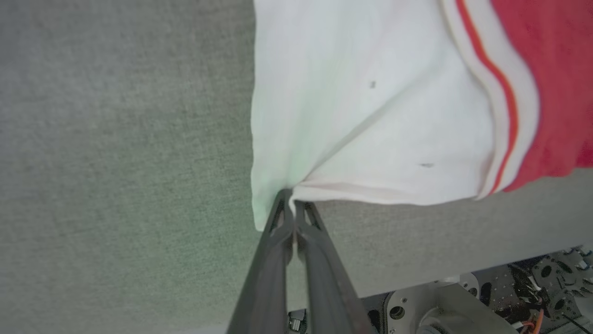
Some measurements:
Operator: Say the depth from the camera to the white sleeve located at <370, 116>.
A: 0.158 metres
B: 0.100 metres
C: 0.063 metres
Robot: B
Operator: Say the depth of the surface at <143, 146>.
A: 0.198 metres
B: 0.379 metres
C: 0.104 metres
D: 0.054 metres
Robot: C
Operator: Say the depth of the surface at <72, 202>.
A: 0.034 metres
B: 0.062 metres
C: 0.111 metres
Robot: C
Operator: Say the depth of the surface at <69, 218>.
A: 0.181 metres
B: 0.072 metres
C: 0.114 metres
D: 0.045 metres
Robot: C
